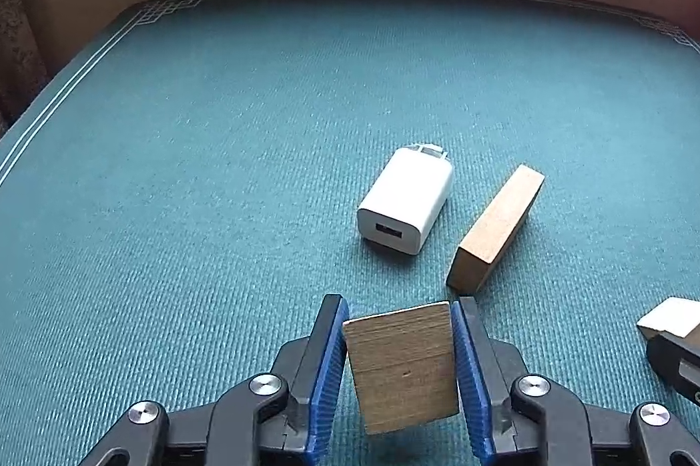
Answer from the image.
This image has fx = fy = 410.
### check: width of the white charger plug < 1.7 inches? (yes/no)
yes

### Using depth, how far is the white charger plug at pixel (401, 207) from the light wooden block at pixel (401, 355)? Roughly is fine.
approximately 3 inches

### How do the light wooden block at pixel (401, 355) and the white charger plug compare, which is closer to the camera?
the light wooden block

